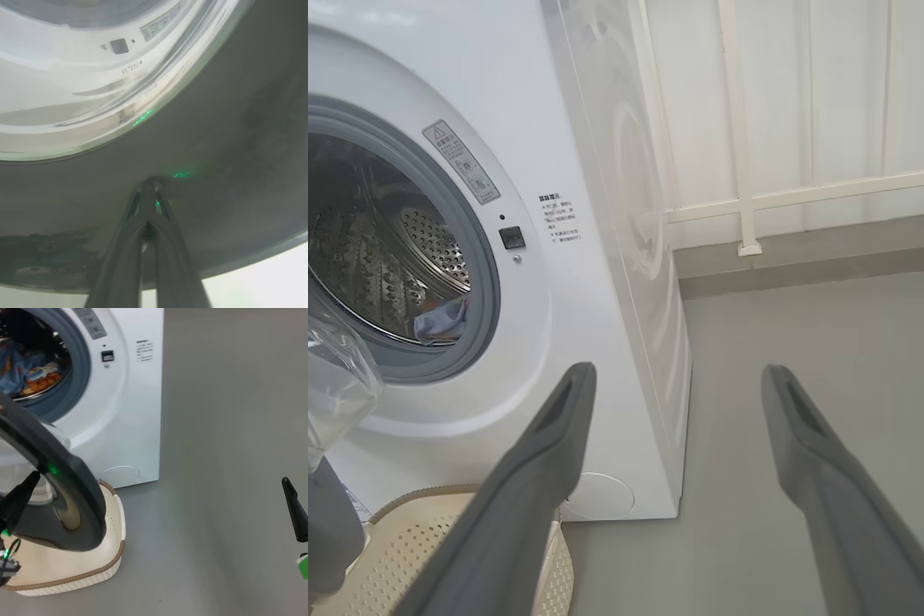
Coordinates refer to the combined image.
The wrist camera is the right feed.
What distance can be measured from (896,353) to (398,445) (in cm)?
86.0

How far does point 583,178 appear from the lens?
363mm

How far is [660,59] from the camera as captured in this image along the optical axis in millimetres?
998

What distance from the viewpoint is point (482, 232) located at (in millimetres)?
423

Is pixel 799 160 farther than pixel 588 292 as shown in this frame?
Yes

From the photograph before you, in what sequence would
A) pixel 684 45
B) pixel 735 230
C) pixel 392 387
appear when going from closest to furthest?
pixel 392 387 → pixel 684 45 → pixel 735 230

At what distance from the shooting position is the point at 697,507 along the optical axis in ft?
1.920

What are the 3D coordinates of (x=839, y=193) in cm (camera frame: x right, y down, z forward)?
(59.5, -30.6, 105.0)

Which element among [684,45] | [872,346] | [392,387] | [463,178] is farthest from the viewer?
[684,45]

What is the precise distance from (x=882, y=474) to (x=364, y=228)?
2.886ft

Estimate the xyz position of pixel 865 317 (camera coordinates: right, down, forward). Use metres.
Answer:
(0.566, 0.023, 0.891)

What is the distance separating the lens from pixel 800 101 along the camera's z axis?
3.254 feet

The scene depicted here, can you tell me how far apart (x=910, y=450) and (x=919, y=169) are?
0.823 m

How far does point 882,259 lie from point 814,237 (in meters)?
0.198

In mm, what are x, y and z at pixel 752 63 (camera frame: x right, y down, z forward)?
(329, -598, 972)

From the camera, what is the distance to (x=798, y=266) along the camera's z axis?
1.046m

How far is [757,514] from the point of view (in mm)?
548

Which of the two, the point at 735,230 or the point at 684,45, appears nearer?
the point at 684,45

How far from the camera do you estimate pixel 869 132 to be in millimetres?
993

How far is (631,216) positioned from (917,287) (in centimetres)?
84.9

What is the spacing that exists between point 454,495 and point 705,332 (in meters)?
0.628

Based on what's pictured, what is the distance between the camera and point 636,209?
0.520 metres

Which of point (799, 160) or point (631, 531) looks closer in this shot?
point (631, 531)
